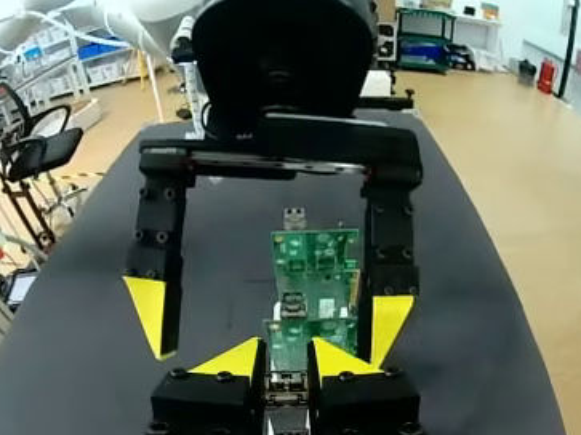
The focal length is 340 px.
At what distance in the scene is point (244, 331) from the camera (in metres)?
0.346

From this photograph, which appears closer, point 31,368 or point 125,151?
point 31,368

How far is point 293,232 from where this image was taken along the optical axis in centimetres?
24.2

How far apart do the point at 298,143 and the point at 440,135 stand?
7.679ft

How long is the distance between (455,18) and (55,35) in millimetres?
5248

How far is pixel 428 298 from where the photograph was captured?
1.164ft

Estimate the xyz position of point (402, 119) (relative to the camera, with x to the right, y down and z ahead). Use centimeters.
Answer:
(25.3, -22.5, 71.9)

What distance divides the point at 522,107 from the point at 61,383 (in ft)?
11.740

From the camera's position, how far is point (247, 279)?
40.2 cm

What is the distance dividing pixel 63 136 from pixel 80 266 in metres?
1.594

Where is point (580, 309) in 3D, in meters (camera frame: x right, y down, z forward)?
(1.242, 0.395, 1.017)

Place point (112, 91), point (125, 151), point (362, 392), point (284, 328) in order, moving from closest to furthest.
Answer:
point (362, 392) → point (284, 328) → point (125, 151) → point (112, 91)

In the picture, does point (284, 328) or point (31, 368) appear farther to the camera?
point (31, 368)

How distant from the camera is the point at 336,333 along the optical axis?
0.189m

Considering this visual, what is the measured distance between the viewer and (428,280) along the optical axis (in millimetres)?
374

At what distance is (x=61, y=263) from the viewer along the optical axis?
443 mm

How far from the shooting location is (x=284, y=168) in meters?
0.166

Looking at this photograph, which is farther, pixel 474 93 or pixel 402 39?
pixel 402 39

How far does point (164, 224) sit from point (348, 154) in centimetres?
9.1

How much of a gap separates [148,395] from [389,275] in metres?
0.285

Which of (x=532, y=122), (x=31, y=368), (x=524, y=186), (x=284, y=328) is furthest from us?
(x=532, y=122)

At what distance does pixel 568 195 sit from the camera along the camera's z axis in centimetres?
157.1

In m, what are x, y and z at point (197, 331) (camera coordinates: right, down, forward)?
(-0.102, 0.125, 0.348)
